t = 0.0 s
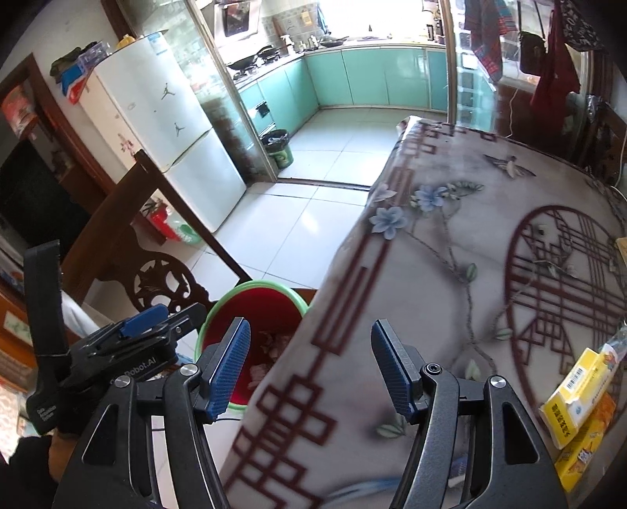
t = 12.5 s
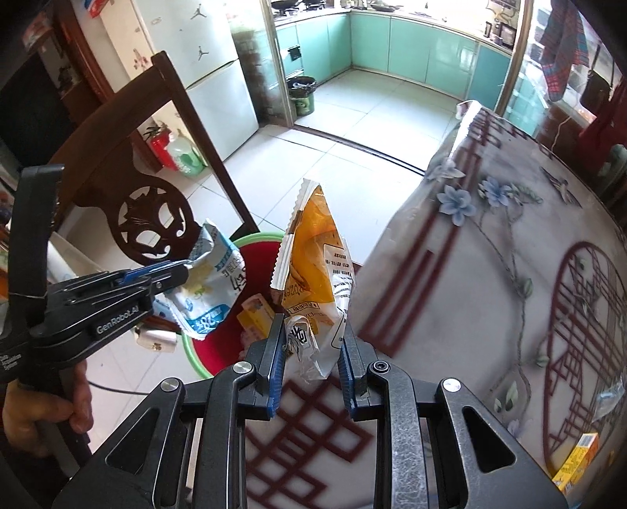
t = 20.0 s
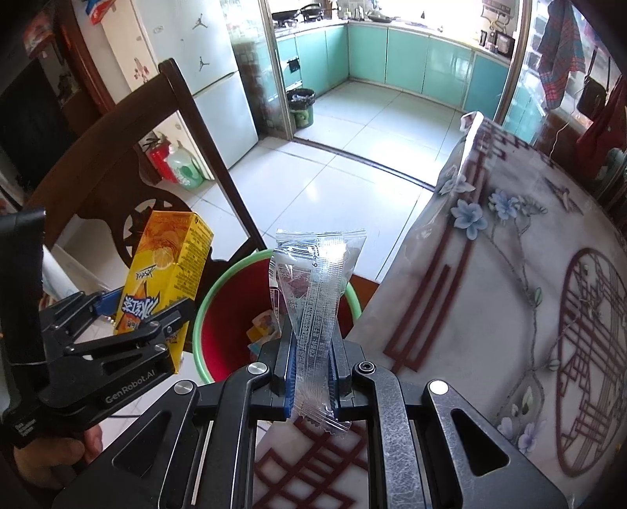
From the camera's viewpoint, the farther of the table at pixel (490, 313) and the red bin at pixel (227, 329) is the red bin.
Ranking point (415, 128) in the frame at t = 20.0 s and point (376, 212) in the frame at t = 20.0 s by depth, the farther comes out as point (415, 128) in the frame at t = 20.0 s.
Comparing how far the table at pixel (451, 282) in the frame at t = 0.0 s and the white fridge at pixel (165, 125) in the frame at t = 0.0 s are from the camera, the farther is the white fridge.
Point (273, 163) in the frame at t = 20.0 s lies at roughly 1.50m from the camera.
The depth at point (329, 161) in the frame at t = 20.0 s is 1.46m.
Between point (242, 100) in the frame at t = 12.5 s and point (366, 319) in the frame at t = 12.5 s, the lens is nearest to point (366, 319) in the frame at t = 12.5 s.
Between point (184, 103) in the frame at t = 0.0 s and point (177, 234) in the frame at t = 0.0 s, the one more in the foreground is point (184, 103) in the frame at t = 0.0 s.
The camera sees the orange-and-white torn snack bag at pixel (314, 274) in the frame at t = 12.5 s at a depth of 0.10m.
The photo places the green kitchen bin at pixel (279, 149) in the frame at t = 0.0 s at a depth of 1.76m.
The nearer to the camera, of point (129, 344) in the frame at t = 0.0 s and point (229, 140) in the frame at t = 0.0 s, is point (129, 344) in the frame at t = 0.0 s.
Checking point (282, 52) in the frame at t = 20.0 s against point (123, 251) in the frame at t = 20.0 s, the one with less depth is point (123, 251) in the frame at t = 20.0 s.
